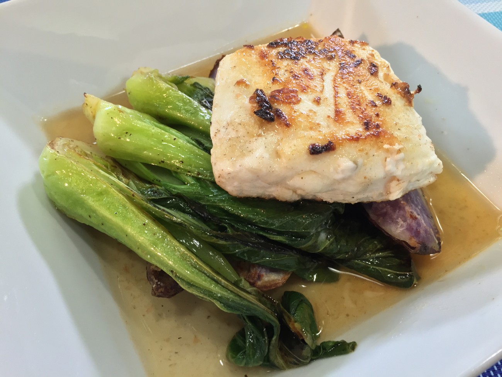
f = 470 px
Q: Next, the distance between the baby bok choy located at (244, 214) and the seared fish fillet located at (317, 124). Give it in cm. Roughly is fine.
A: 4 cm
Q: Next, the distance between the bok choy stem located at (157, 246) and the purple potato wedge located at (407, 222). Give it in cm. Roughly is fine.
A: 10 cm
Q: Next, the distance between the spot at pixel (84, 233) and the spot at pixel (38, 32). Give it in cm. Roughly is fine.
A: 9 cm
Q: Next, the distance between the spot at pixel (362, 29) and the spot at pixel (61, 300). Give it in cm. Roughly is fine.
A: 19 cm
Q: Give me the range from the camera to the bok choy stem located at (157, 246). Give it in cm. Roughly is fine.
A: 17 cm
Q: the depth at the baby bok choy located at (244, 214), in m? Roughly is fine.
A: 0.18 m
